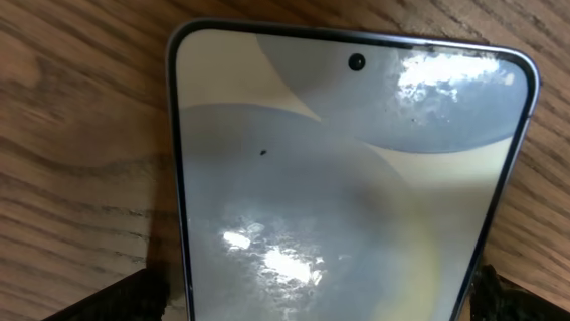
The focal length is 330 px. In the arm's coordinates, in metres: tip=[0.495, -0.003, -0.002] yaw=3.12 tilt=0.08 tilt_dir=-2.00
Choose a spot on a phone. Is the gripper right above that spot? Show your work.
Phone: at (349, 130)
Going straight down, the gripper lands at: (319, 287)
Error right in the picture: about 0.006 m
Error up in the picture: about 0.049 m
Picture right, in the arm's axes = (cos(yaw), sin(yaw)) = (cos(3.12), sin(3.12)) = (-1.000, 0.022)
Picture up, in the arm's axes = (-sin(yaw), cos(yaw)) = (-0.022, -1.000)
Move = error right * picture right + error up * picture up = 0.006 * (-1.000, 0.022) + 0.049 * (-0.022, -1.000) = (-0.007, -0.049) m
Target = tip + move = (0.495, -0.003) + (-0.007, -0.049) = (0.488, -0.052) m
Length of the move = sqrt((-0.007)^2 + (-0.049)^2) = 0.049 m
Lined up (within 0.02 m)? 0.049 >= 0.02, so no
